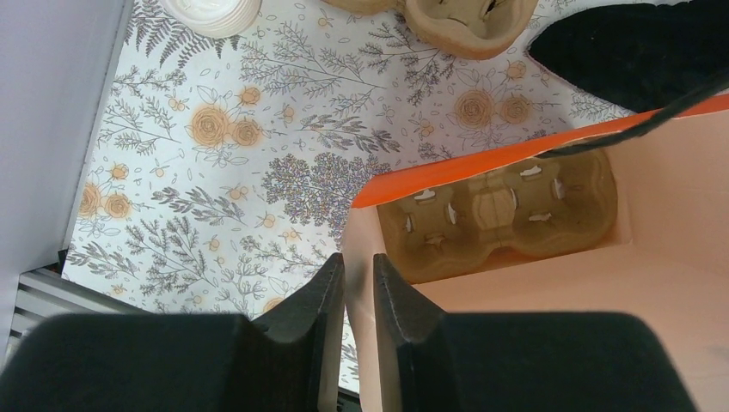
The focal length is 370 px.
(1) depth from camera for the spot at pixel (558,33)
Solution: about 0.343 meters
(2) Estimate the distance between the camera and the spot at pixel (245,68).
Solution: about 0.388 meters
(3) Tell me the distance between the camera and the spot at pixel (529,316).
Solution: about 0.034 meters
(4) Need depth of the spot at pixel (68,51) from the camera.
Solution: about 0.386 meters
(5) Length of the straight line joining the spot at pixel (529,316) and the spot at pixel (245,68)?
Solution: about 0.414 meters
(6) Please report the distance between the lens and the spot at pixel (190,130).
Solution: about 0.399 meters
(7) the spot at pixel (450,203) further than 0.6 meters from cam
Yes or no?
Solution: no
